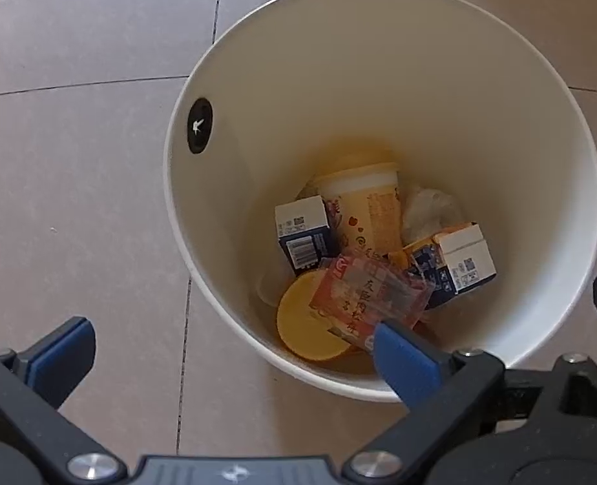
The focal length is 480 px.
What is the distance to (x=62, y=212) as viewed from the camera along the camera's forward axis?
1.749ft

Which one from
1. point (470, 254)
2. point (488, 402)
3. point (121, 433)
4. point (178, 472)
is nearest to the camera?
point (178, 472)

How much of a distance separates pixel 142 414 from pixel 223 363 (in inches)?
4.03

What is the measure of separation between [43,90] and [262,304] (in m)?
0.446

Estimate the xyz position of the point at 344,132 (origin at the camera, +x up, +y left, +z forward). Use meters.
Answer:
(0.097, -0.042, 0.424)

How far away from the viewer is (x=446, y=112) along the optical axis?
362 mm

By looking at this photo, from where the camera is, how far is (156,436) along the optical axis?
45.3 cm

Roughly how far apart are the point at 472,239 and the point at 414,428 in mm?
290

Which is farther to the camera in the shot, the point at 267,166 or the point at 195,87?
the point at 267,166

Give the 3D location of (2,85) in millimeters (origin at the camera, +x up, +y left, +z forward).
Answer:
(234, 439, 596)

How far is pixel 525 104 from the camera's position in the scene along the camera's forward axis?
296 mm

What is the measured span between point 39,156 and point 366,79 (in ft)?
1.442

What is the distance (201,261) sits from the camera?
0.820 ft

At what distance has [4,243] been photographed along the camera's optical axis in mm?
523

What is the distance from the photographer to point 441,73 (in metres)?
0.331

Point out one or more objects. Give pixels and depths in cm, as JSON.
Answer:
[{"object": "white bin", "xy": [557, 177], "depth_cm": 29.1}, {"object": "yellow lid", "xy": [301, 319], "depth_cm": 43.2}]

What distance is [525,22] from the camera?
0.610 metres

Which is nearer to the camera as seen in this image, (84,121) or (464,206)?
(464,206)
